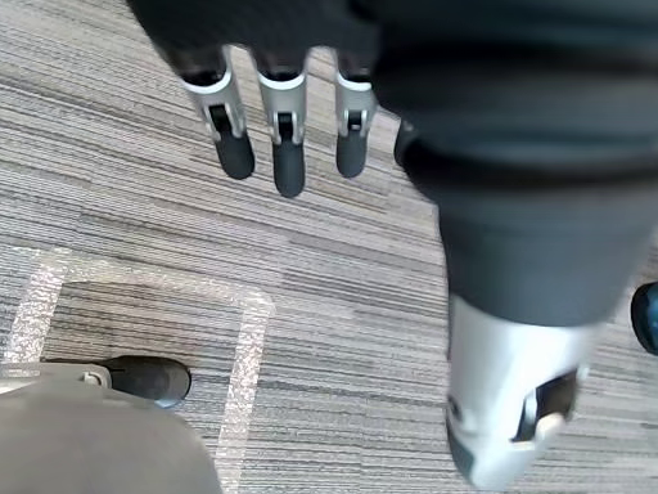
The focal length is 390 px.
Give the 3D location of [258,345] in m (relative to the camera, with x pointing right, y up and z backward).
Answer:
(-0.103, -0.145, -0.569)

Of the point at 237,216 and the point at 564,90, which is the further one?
the point at 237,216

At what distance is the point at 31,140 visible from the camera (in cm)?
50.8

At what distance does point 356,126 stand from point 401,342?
0.546 meters

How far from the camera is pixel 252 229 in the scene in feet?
1.949

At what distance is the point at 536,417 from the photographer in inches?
2.84

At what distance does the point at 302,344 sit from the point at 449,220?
55.3 centimetres

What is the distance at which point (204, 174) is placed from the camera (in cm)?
58.2

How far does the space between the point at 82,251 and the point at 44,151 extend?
0.141 metres

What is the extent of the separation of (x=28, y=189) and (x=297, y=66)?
1.732ft

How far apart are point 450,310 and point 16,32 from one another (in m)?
0.696

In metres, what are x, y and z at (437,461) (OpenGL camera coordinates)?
(0.182, -0.357, -0.639)

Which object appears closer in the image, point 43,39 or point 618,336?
point 43,39

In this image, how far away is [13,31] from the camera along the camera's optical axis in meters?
0.522

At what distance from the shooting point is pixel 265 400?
1.835 feet

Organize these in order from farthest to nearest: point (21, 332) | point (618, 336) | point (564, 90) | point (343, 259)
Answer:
1. point (618, 336)
2. point (343, 259)
3. point (21, 332)
4. point (564, 90)

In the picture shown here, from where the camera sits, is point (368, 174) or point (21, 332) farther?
point (368, 174)

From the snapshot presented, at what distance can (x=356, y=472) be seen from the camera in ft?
1.932

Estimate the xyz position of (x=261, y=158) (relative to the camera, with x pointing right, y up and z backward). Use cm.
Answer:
(-10.7, 14.1, -62.0)

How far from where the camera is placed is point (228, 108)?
143 mm

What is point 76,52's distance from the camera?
54.6 centimetres

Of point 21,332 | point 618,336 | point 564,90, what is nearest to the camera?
point 564,90

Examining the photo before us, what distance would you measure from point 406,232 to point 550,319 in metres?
0.646
